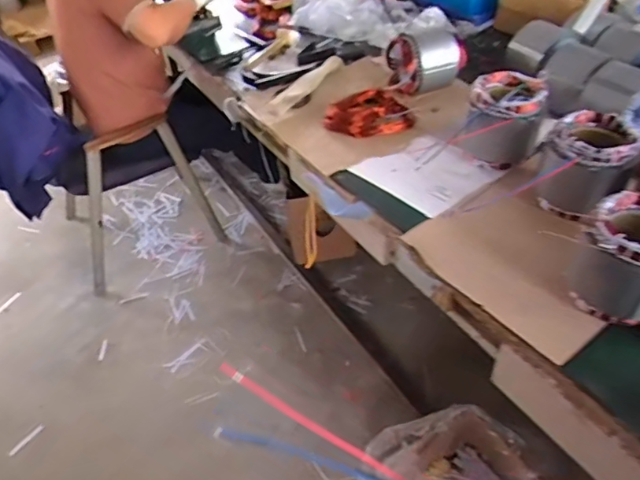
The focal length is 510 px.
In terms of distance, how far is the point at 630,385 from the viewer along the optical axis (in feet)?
2.509

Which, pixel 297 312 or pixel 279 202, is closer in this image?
pixel 297 312

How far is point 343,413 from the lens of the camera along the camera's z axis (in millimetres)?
1587

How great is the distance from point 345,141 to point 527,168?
44.2 centimetres

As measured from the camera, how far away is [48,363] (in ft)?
5.845

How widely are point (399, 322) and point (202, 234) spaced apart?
3.272 ft

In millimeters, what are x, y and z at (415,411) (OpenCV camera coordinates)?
(290, 523, 1578)

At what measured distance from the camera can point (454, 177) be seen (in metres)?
1.192

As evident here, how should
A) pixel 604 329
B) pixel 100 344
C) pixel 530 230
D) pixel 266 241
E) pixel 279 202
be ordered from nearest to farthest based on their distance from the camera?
pixel 604 329, pixel 530 230, pixel 100 344, pixel 266 241, pixel 279 202

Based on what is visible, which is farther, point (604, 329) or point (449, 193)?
point (449, 193)

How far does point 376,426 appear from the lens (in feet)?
5.088

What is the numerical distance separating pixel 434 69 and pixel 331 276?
926 mm

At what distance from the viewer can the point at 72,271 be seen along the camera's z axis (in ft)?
7.309

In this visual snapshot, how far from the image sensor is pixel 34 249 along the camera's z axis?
6.853 feet

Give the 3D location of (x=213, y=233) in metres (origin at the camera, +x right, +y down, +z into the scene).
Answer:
(-0.489, -0.031, 2.353)

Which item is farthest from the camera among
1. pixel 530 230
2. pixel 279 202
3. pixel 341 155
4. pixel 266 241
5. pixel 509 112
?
pixel 279 202

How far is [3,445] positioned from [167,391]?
511 millimetres

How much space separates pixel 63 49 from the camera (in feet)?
5.584

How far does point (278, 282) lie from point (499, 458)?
1111mm

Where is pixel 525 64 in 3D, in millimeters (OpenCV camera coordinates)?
(654, -560, 1653)

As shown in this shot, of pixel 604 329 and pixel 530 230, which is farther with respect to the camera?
pixel 530 230

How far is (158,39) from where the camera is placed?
5.420 ft

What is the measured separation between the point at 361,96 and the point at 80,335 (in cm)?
133.5
